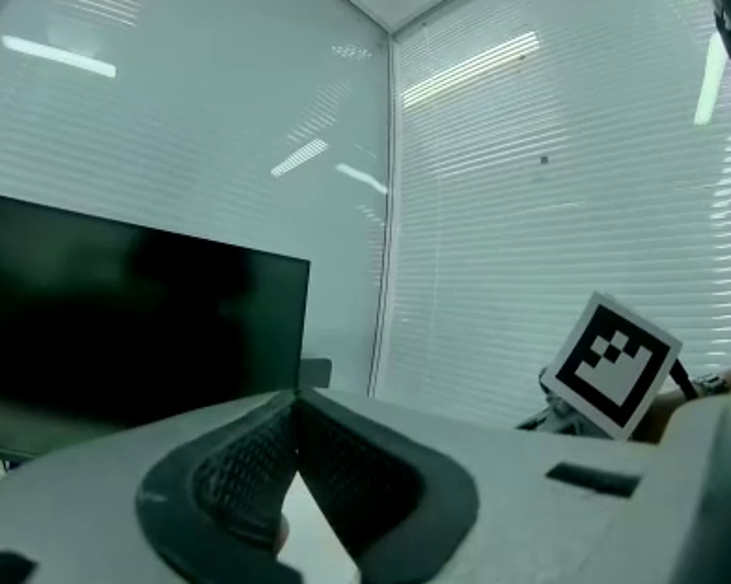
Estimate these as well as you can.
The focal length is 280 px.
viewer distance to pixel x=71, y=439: 228 millimetres
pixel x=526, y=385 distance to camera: 664 millimetres
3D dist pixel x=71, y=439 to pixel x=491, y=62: 1322 millimetres
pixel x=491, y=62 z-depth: 729 millimetres
